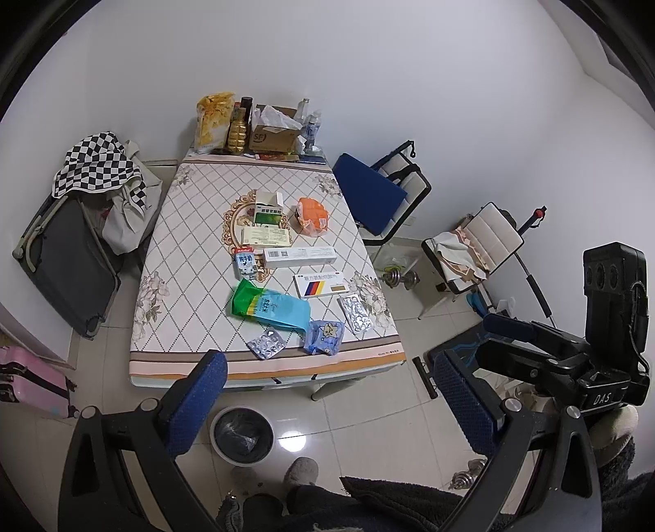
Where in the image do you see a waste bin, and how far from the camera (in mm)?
(242,436), 951 mm

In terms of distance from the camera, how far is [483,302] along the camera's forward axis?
7.375 ft

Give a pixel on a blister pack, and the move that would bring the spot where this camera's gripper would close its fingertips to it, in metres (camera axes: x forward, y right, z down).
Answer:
(266, 345), offset (0.433, -0.141, 0.111)

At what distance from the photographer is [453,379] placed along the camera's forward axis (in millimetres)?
99

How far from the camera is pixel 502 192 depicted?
185.3 cm

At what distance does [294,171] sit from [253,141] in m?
0.244

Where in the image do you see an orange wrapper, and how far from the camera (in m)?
(313,215), 0.848 m

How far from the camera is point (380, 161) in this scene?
4.859 ft

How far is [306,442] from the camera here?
1.093 meters

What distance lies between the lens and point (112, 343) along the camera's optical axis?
3.201 ft

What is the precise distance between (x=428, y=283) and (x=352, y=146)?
1.349 metres

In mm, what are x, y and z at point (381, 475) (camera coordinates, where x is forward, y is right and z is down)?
(1081, 293, 1064)

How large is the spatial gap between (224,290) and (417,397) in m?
1.389

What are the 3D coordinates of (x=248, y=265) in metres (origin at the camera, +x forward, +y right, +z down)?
(0.675, -0.219, -0.043)

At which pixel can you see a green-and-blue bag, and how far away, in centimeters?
(270, 309), 59.9 centimeters

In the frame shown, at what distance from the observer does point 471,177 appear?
1681 mm

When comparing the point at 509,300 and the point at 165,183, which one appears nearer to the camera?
the point at 165,183

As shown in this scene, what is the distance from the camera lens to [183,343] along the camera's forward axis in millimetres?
492

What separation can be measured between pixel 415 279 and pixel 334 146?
3.806ft

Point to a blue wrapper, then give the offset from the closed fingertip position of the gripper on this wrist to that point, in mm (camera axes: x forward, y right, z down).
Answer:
[324,337], offset (492, -10, 102)

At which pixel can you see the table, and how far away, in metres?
[193,262], 0.624 metres

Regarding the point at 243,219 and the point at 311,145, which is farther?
the point at 311,145

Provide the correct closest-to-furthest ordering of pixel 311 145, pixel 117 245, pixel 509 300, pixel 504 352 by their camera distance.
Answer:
1. pixel 504 352
2. pixel 117 245
3. pixel 311 145
4. pixel 509 300
